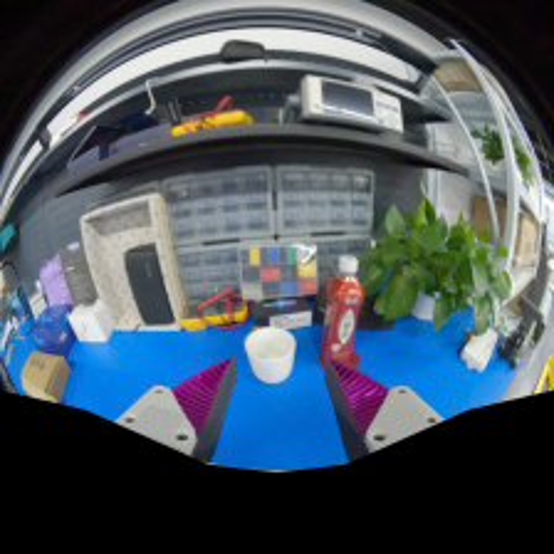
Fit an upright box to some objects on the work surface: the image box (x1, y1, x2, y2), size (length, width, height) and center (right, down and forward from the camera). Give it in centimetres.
white cup: [245, 326, 297, 383], [8.9, 8.2, 8.6], [-1.2, 15.4, 38.7] cm

